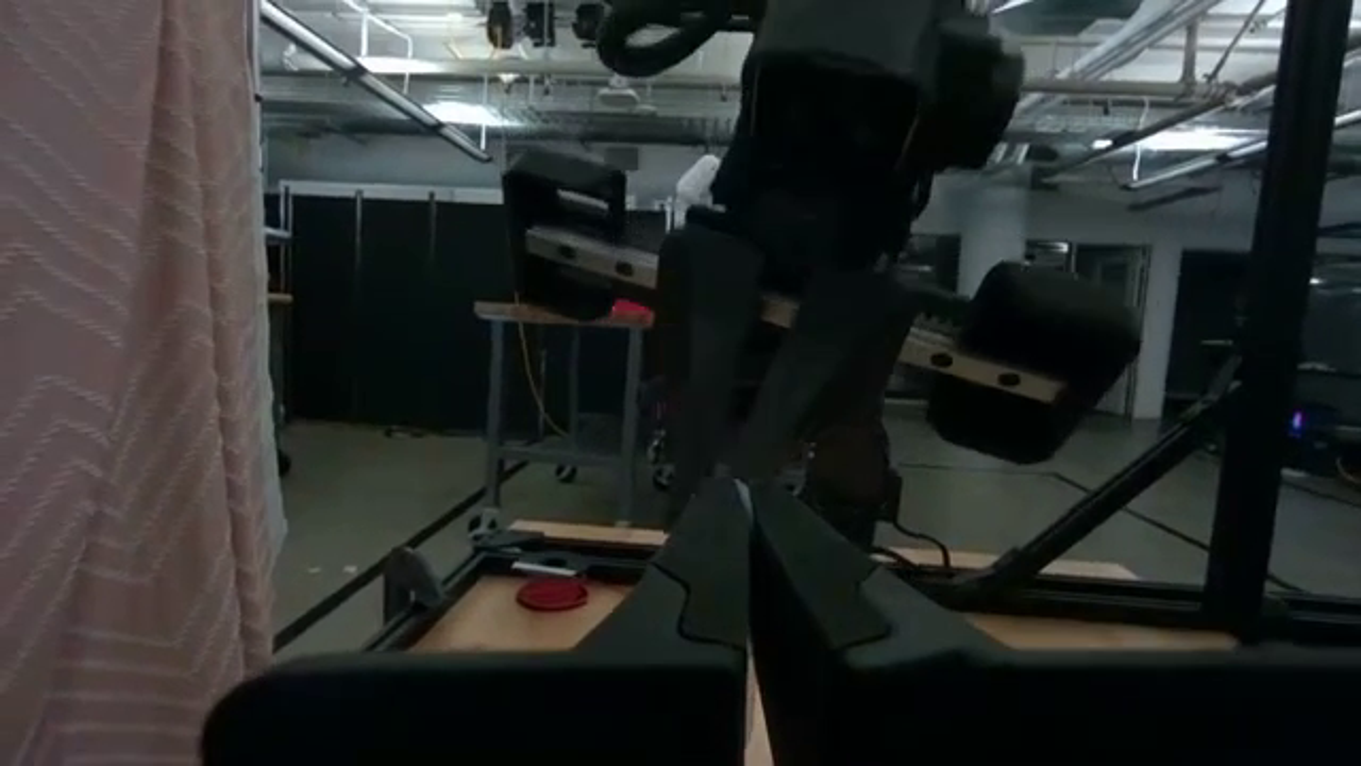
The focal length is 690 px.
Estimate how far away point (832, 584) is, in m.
0.070
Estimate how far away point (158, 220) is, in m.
1.023
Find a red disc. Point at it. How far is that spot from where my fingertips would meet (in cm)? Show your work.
Where the fingertips would meet: at (748, 509), depth ≈ 11.0 cm
Red disc: at (549, 594), depth ≈ 62.2 cm
Ahead = object depth - fingertip depth = 62.2 - 11.0 = 51.2 cm
Right of the fingertips ≈ -13.2 cm
Down from the fingertips ≈ 16.7 cm
Straight-line distance = √(ahead² + right² + down²) = √(51.2² + (-13.2)² + 16.7²) = 55.4 cm
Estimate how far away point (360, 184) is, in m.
4.973
